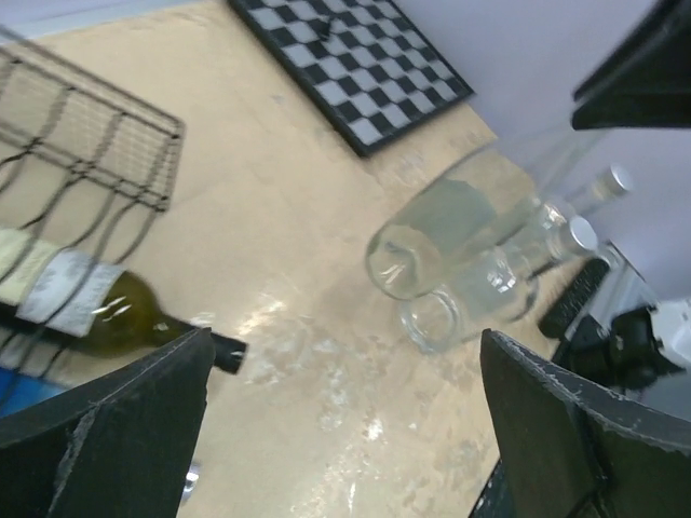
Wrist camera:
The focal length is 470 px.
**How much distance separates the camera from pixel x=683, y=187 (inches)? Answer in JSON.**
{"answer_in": 27.4}

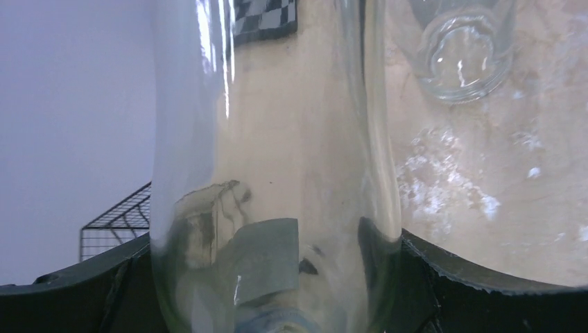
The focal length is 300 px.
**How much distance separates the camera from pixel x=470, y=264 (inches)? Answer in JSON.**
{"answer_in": 3.4}

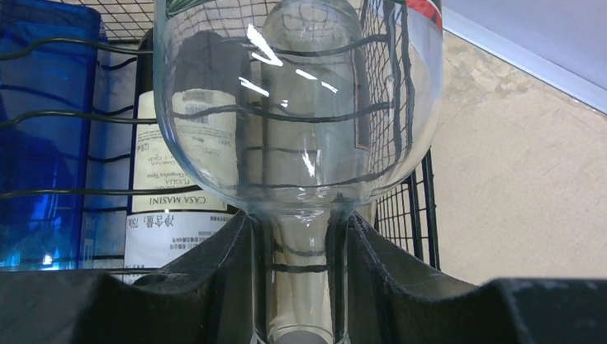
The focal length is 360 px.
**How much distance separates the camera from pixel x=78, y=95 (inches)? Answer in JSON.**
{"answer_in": 9.3}

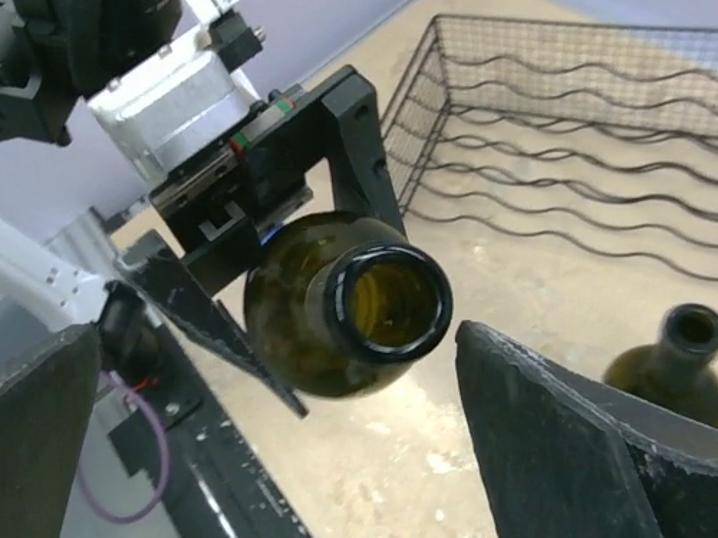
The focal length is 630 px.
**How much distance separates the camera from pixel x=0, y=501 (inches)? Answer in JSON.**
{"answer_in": 3.6}

